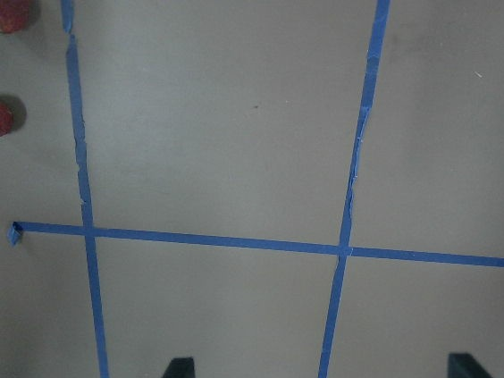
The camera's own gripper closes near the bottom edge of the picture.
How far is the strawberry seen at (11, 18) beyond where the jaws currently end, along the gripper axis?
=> approximately 16.0 cm
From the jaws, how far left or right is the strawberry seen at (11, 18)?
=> 21.7 cm left
